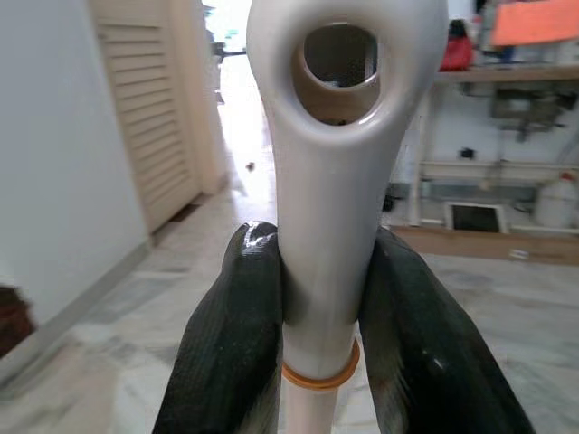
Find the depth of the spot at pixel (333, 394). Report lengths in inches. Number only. 4.5
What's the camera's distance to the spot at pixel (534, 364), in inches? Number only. 39.5
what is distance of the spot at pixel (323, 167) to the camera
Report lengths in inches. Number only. 2.5
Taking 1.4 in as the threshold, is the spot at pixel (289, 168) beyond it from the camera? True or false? True.
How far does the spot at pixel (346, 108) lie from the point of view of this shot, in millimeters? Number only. 66
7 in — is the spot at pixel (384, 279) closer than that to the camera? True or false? True.
